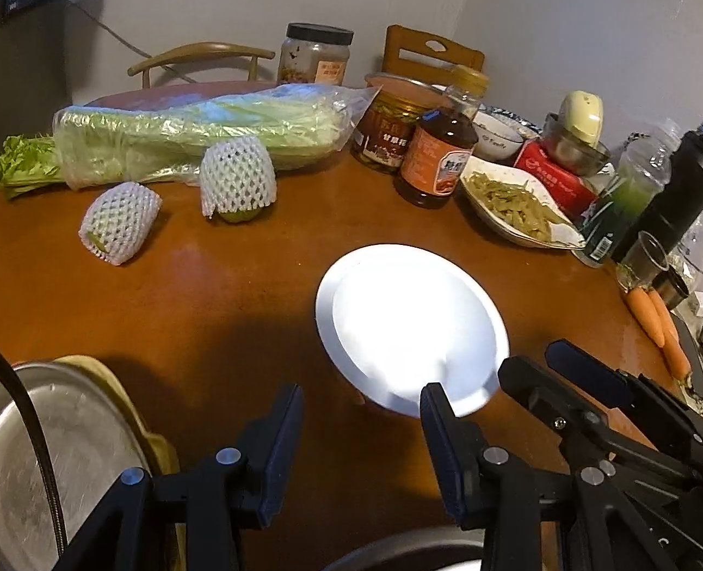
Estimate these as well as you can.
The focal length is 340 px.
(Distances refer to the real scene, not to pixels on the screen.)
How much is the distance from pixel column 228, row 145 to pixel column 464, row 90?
20.7 cm
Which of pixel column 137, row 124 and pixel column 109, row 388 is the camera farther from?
pixel column 137, row 124
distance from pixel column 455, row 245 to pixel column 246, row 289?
19.7 cm
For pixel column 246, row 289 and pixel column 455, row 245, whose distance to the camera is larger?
pixel column 455, row 245
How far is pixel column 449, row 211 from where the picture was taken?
34.8 cm
